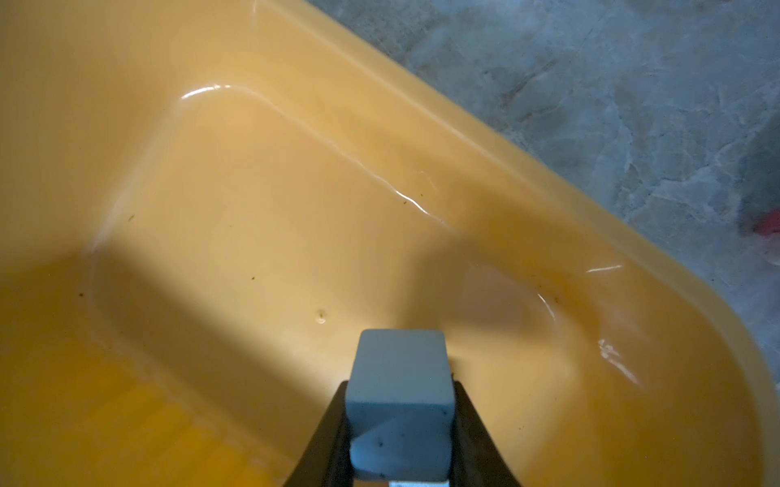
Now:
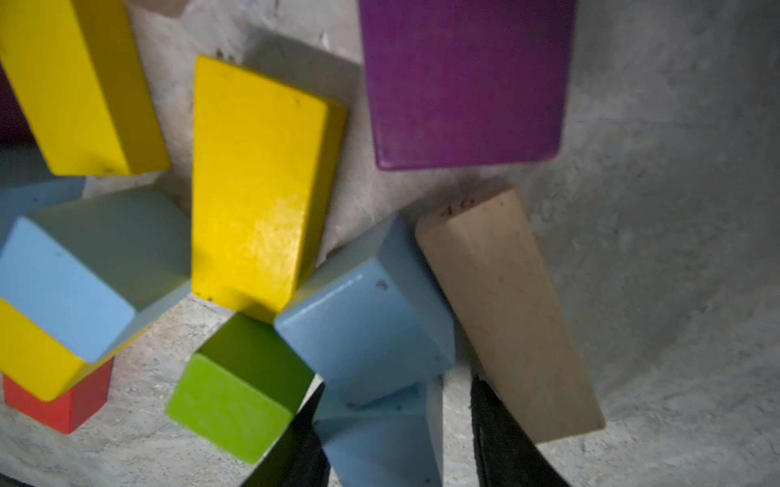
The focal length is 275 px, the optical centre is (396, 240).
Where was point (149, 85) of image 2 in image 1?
out of view
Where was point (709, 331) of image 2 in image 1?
out of view
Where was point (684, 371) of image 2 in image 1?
out of view
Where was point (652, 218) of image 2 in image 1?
out of view
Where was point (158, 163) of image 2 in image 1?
out of view
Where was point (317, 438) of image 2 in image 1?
on the gripper
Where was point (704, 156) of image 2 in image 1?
out of view
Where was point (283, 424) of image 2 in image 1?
moved
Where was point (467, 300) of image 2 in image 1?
out of view
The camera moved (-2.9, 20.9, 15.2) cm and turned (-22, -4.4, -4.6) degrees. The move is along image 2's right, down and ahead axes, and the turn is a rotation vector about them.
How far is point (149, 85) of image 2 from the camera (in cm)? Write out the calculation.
In image 1: out of view, so can't triangulate
Estimated depth ≈ 7.4 cm
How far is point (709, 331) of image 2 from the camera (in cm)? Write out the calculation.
In image 1: out of view, so can't triangulate
Estimated depth ≈ 8.0 cm
